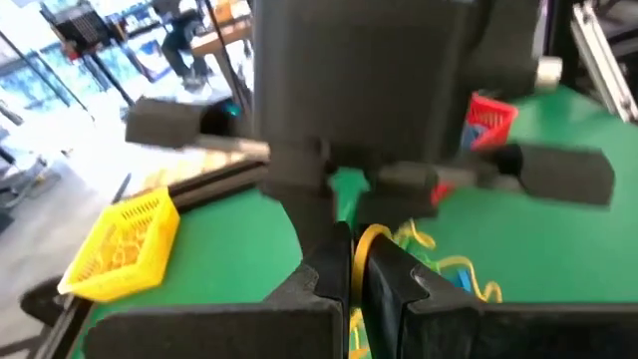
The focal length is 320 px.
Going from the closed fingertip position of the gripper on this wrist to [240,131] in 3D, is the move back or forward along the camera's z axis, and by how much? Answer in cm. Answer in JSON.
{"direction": "forward", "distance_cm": 3.0}

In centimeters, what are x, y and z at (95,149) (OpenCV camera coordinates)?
(-233.4, -34.6, 329.0)

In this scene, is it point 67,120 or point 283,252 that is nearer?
point 283,252

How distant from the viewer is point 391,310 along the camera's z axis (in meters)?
0.066

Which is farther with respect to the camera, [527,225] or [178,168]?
[178,168]

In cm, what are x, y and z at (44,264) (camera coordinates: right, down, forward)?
(-178.0, 52.6, 204.7)

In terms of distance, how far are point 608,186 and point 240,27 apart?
1593mm

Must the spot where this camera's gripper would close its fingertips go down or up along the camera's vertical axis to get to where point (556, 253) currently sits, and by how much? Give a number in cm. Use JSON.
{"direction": "down", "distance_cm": 4.5}

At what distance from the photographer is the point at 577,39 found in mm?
398

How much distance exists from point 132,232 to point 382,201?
49.6 centimetres

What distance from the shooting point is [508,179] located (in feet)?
0.395

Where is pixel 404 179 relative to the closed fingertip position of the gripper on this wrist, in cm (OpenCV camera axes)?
(2.1, -2.0, 1.4)

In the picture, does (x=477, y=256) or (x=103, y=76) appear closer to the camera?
(x=477, y=256)

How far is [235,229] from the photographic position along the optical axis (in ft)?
1.492

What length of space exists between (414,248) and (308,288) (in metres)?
0.297

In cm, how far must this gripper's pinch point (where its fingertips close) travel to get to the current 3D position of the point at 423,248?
25.1

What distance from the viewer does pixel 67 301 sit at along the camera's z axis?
1.427 feet

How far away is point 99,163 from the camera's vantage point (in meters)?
2.993

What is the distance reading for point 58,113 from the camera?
144.80 inches

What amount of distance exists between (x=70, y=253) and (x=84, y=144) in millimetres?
1988

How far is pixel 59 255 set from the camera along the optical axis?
6.789 feet

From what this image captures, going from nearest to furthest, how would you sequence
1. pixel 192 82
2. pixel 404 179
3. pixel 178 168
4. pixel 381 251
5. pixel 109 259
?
pixel 381 251, pixel 404 179, pixel 109 259, pixel 178 168, pixel 192 82

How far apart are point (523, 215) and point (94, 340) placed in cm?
37.3

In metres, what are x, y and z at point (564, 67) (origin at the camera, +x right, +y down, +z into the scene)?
(0.339, -0.161, 0.446)

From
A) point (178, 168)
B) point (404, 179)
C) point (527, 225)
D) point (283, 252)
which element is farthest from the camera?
point (178, 168)

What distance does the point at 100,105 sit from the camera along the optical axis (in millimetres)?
3597

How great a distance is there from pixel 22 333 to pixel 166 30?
9.411 feet
